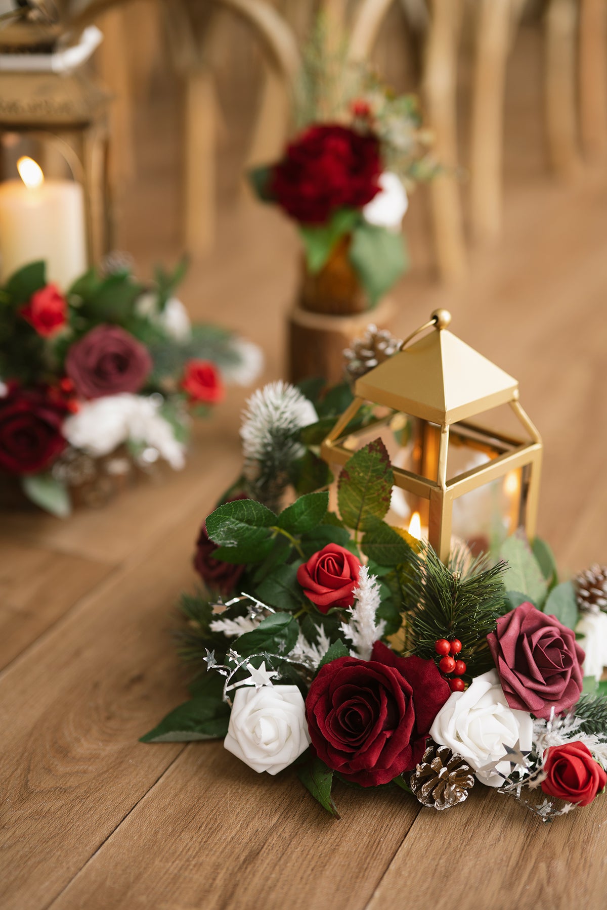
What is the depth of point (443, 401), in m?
0.860
